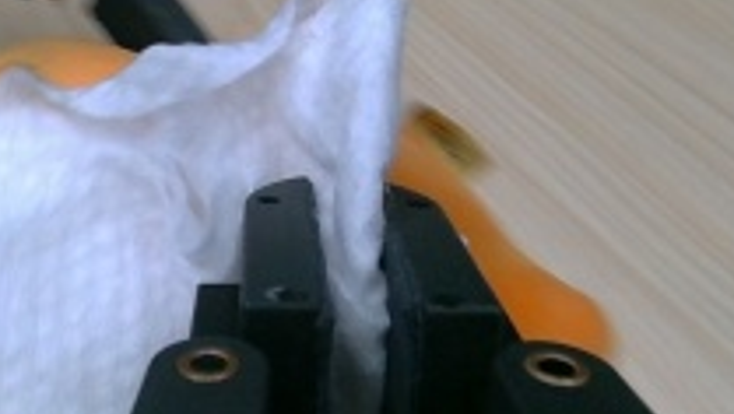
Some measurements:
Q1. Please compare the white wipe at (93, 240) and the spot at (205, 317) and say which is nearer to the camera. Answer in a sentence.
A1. The white wipe at (93, 240) and the spot at (205, 317) differ in depth, and the closer of them is the spot at (205, 317).

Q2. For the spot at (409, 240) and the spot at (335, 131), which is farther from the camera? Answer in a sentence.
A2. Between the spot at (409, 240) and the spot at (335, 131), the greater distance from the camera belongs to the spot at (335, 131).

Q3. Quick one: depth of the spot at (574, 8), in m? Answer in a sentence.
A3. Relative to the camera, the spot at (574, 8) sits at a depth of 0.326 meters.

